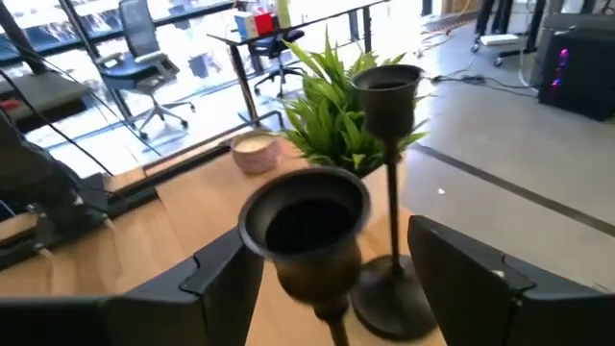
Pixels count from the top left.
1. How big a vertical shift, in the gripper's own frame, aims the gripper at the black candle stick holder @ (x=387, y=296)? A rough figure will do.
102 mm down
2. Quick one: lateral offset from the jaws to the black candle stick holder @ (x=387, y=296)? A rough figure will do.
41 mm to the right
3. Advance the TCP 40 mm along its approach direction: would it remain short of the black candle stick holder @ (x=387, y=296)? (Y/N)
Y
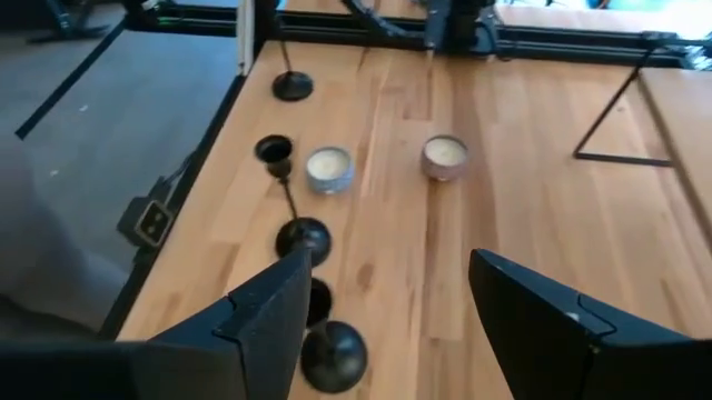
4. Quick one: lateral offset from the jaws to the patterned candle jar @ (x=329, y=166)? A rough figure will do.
56 mm to the left
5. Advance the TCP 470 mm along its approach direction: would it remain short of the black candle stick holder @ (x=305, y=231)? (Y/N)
N
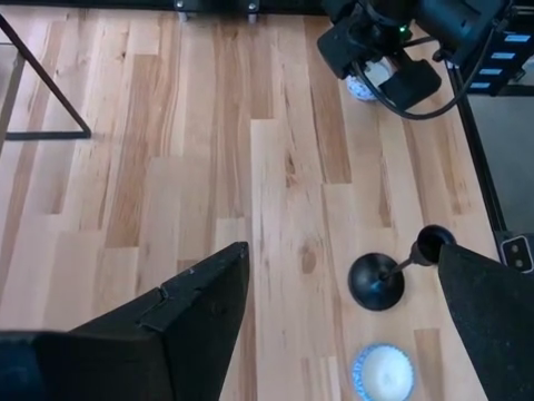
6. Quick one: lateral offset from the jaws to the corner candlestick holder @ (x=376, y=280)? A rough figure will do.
61 mm to the right
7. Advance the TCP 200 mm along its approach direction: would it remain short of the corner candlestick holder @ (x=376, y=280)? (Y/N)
Y
